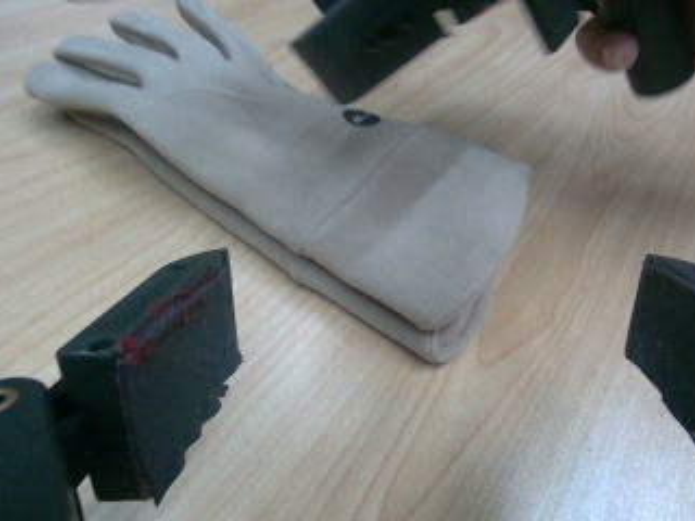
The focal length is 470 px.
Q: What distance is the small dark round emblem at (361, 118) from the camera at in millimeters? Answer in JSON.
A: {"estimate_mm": 184}
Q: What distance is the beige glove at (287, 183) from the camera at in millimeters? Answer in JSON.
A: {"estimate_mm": 177}
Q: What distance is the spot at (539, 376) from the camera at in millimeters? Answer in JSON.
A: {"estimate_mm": 147}
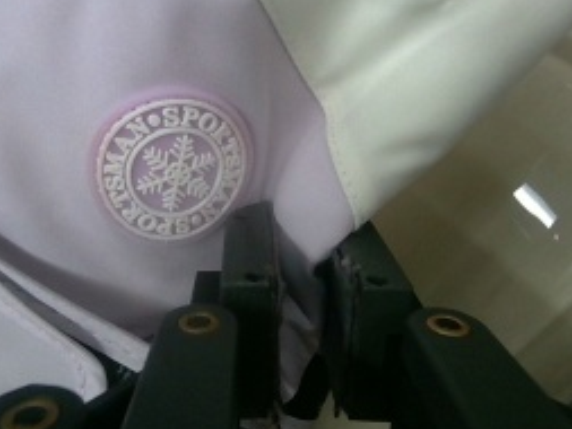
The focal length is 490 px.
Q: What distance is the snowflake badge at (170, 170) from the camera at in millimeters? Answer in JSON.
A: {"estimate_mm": 86}
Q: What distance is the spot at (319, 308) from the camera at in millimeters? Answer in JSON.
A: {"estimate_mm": 94}
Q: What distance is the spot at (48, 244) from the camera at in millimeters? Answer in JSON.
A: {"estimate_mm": 87}
